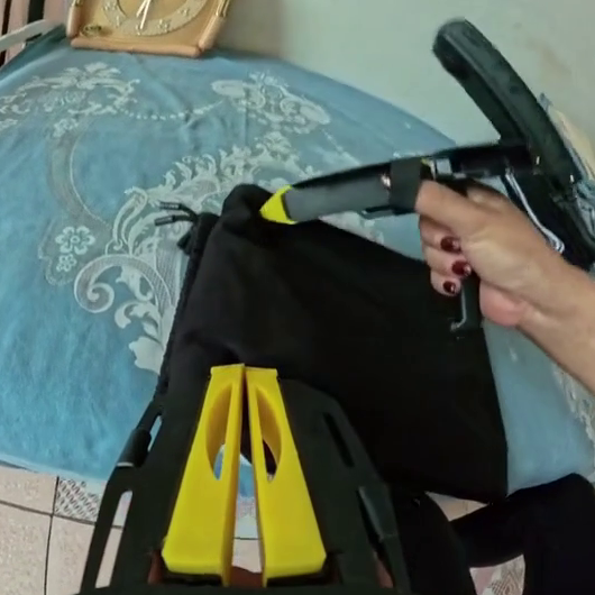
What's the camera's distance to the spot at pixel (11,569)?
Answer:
360 mm
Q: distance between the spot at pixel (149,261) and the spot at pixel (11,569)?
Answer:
898 mm
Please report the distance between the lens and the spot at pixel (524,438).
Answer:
416 mm
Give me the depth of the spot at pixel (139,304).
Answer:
279 mm
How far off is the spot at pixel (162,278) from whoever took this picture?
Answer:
305 mm
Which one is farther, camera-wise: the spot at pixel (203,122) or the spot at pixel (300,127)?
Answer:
The spot at pixel (300,127)
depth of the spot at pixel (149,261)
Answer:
313 mm
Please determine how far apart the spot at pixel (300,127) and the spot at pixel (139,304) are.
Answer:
535 mm
